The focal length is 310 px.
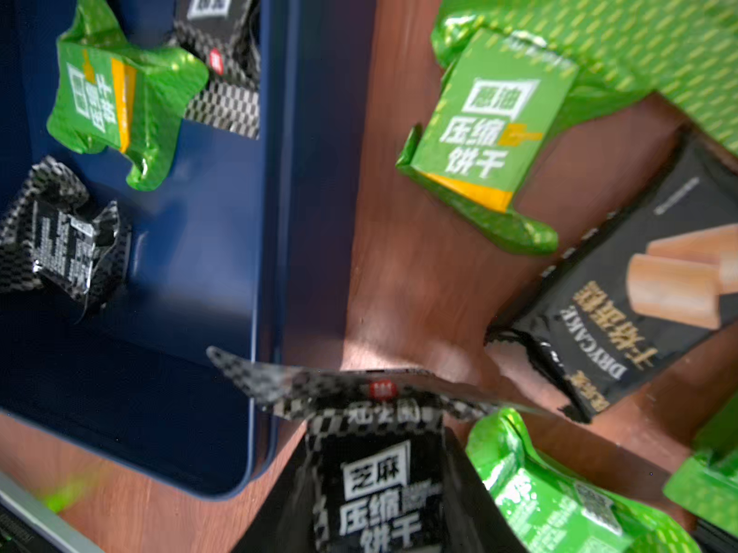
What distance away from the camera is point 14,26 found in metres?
0.153

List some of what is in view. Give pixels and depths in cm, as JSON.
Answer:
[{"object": "table", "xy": [407, 287], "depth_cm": 12.3}, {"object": "checkered black packet", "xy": [378, 483], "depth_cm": 7.3}, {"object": "flat black packet", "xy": [646, 291], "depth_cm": 8.7}, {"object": "loose green packet", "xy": [488, 129], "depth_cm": 8.8}, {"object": "storage box", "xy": [306, 143], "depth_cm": 7.9}]

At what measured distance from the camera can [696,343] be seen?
0.282 feet

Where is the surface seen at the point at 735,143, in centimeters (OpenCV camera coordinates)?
(10.3, -3.5, 8.2)

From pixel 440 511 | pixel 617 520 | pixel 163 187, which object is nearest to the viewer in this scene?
pixel 440 511

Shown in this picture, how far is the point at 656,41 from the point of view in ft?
0.256

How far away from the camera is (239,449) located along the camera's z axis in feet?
0.363

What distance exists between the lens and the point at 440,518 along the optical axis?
0.250ft

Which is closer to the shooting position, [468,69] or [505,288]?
[468,69]

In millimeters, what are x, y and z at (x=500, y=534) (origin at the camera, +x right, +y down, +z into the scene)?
(26, 47, 60)

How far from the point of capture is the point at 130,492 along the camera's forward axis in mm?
211

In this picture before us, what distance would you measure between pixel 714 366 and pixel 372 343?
0.117 metres

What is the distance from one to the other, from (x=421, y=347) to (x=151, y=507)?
0.211 m

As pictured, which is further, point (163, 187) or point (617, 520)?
point (163, 187)

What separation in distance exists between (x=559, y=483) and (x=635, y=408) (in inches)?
1.43

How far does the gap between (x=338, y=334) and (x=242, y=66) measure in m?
0.099

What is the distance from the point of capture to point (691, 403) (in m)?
0.100

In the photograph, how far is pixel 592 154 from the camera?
9.6 centimetres
